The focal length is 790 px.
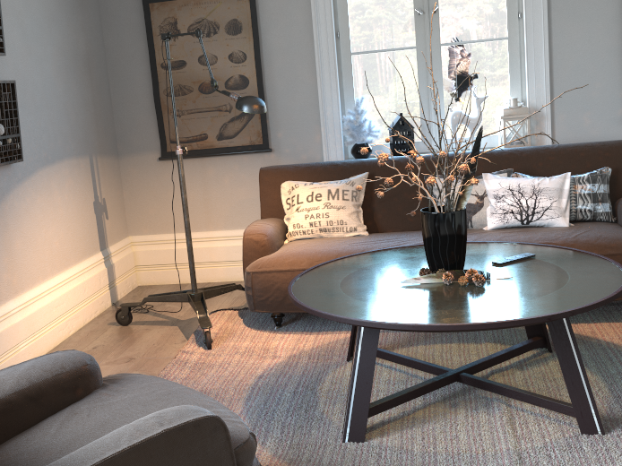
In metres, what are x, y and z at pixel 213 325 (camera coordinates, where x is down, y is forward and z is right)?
(0.50, 4.31, -0.53)

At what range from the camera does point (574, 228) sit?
4132mm

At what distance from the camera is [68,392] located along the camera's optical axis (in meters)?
2.29

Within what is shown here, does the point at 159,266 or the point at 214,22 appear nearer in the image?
the point at 214,22

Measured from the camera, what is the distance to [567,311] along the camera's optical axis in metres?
2.60

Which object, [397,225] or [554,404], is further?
[397,225]

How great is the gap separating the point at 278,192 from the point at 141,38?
1533 mm

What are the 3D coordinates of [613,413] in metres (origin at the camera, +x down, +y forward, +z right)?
(0.66, 2.95, 1.10)

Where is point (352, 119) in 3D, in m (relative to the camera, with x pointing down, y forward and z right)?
(-0.73, 5.10, 0.26)

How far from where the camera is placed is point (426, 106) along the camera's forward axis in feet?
16.9

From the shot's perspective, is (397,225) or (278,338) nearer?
(278,338)

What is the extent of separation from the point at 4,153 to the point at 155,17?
1.73m

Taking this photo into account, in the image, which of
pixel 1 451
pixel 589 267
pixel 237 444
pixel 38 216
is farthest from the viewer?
pixel 38 216

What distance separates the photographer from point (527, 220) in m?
4.23

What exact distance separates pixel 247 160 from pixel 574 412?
122 inches

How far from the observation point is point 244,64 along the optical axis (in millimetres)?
5190

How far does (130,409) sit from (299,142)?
3299 mm

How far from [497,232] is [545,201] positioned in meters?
0.30

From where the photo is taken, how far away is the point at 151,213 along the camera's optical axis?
5.52 m

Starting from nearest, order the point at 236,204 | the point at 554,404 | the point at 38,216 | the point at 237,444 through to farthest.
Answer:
the point at 237,444
the point at 554,404
the point at 38,216
the point at 236,204

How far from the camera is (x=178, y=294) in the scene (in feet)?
14.5

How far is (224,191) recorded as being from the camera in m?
5.42

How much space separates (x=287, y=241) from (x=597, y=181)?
1708 mm
